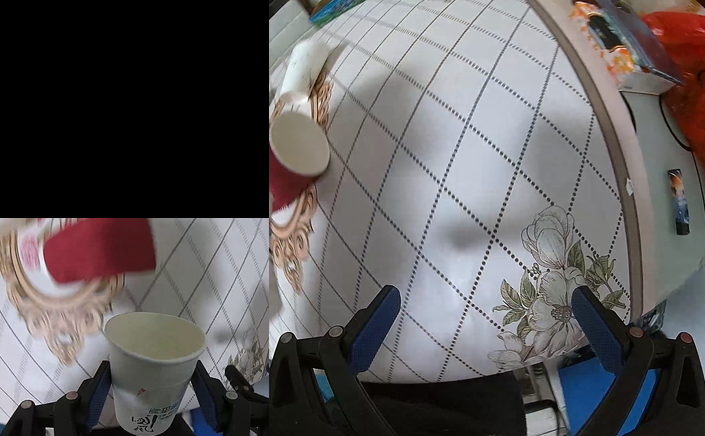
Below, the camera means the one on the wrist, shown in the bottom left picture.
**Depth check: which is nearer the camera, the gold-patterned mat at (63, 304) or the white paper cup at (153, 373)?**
the white paper cup

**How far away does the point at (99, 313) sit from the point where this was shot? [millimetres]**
204 mm

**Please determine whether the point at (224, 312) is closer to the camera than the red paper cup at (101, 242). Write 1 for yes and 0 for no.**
0

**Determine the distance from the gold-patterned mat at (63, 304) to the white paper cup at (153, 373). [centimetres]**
15.8 cm

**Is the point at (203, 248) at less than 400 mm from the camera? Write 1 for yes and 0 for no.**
1

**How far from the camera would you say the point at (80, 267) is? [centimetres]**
18.4 cm

